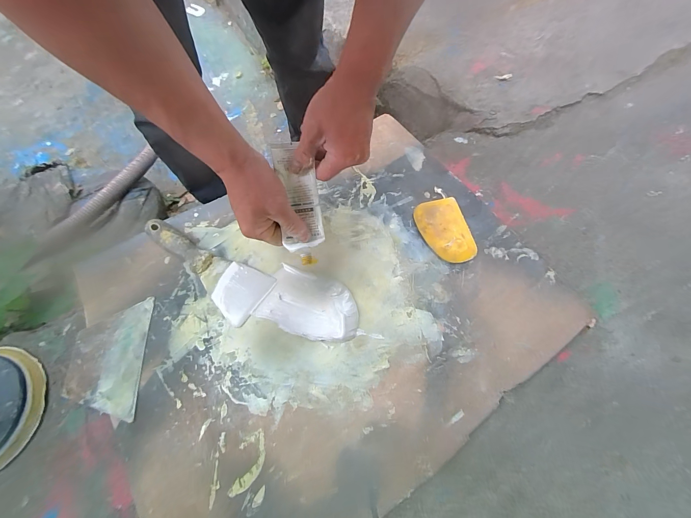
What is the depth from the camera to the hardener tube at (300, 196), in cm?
35.8
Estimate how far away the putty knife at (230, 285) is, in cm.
40.7
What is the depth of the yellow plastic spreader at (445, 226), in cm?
43.1
